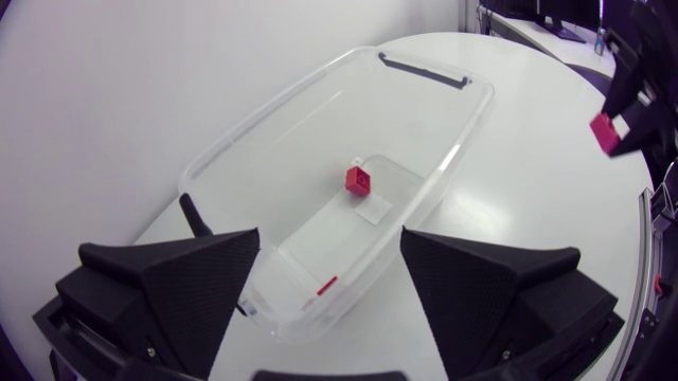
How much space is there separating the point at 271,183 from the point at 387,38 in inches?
28.55

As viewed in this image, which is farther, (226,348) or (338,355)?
(226,348)

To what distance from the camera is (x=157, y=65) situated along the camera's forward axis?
31.7 centimetres

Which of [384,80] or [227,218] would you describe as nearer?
[227,218]

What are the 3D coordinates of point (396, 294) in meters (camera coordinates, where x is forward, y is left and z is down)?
(0.252, -0.081, 0.146)

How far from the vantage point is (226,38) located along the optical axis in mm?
392

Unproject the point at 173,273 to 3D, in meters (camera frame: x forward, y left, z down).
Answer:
(0.046, 0.038, 0.025)

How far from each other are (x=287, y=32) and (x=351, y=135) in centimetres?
33.3

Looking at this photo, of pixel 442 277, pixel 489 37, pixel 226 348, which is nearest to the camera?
pixel 442 277

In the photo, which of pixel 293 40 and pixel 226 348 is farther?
pixel 293 40

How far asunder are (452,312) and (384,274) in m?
0.226

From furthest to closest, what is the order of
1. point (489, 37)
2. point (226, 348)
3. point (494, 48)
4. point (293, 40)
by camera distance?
point (489, 37) → point (494, 48) → point (293, 40) → point (226, 348)

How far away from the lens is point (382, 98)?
333mm

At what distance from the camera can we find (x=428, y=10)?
0.833m

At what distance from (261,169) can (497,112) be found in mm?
462

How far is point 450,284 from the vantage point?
0.066 meters

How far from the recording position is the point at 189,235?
0.377m

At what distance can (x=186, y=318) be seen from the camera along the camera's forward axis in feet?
0.158

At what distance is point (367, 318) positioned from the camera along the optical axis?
24.2 cm

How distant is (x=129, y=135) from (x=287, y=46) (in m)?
0.396

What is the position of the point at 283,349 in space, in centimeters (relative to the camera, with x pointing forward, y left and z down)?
(23.3, 5.6, 21.8)

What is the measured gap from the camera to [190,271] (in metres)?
0.053

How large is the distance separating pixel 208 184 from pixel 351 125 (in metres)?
0.205
